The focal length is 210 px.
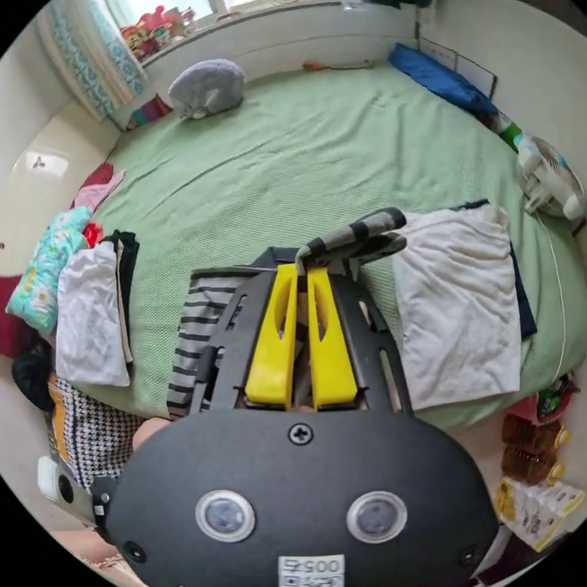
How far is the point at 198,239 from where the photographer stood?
478 mm

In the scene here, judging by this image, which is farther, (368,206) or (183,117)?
(183,117)

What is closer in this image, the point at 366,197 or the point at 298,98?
the point at 366,197

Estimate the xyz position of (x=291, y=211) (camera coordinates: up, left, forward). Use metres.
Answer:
(0.176, 0.005, 0.431)

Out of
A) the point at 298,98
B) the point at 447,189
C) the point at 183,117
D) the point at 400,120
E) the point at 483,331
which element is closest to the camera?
the point at 483,331

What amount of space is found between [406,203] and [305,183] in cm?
23.2

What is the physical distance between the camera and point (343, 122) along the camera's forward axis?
0.50 metres

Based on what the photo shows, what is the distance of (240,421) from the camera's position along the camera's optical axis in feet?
0.17

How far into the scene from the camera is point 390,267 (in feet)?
1.12

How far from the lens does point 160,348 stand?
16.84 inches

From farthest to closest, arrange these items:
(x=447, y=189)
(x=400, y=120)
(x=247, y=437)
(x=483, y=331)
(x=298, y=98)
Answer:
(x=298, y=98) → (x=400, y=120) → (x=447, y=189) → (x=483, y=331) → (x=247, y=437)

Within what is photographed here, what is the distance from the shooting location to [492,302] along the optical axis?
0.26 m

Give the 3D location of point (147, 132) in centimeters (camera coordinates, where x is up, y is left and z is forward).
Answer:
(96.7, 94.5, 88.8)

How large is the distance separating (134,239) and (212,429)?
679mm

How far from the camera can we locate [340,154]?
454mm

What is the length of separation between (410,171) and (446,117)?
37.5 cm

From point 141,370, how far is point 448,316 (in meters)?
0.66

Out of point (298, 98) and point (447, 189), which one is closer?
point (447, 189)

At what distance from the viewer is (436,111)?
1.441ft

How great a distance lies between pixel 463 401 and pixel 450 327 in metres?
0.14

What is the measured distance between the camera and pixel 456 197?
1.150ft

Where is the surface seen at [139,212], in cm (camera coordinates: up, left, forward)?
(26.9, 54.8, 59.2)

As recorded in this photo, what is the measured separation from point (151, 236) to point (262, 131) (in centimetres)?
50.0
